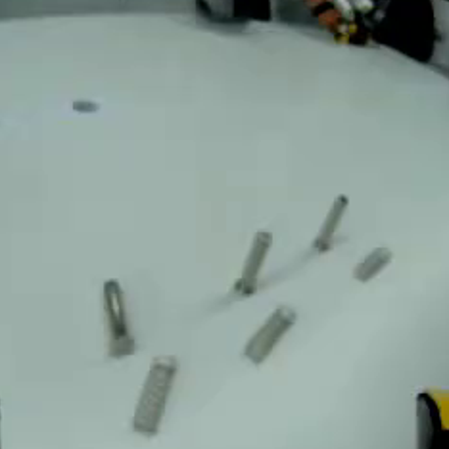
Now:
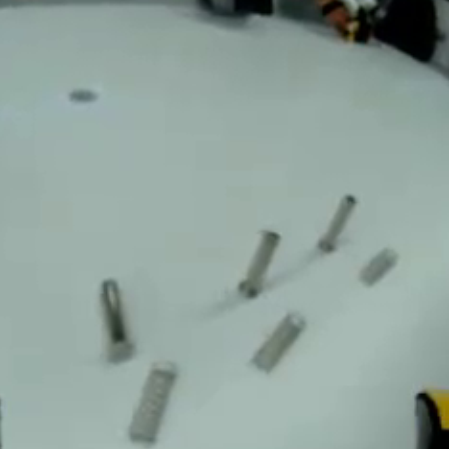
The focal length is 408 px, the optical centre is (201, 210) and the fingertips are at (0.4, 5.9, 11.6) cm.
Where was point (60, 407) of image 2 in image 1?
[65, 401]
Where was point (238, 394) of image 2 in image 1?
[238, 389]
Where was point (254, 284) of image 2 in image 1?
[249, 283]
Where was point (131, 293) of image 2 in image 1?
[132, 292]
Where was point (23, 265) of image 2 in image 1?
[28, 269]
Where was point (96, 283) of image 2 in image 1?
[98, 284]
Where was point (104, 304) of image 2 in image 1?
[106, 303]
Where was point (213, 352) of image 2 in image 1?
[212, 347]
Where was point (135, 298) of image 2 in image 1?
[136, 297]
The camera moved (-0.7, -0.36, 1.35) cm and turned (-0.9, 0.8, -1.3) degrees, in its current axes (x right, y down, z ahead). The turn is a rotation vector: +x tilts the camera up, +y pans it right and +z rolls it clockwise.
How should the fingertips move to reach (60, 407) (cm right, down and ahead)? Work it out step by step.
Same point in image 1: (65, 401)
Lens distortion: too large to triangulate
Depth by eye ≈ 20.5 cm
Right of the camera ≈ -8.1 cm
Down from the camera ≈ 11.4 cm
Offset = (right, down, depth) - fingertips = (-8.1, 11.4, 20.5) - (0.4, 5.9, 11.6) = (-8.5, 5.5, 8.9) cm
Between the fingers? no
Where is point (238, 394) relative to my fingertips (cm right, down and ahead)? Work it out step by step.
Same point in image 1: (238, 389)
Lens distortion: too large to triangulate
Depth by eye ≈ 23.9 cm
Right of the camera ≈ 2.3 cm
Down from the camera ≈ 11.7 cm
Offset = (right, down, depth) - fingertips = (2.3, 11.7, 23.9) - (0.4, 5.9, 11.6) = (1.9, 5.8, 12.3) cm
Between the fingers? no
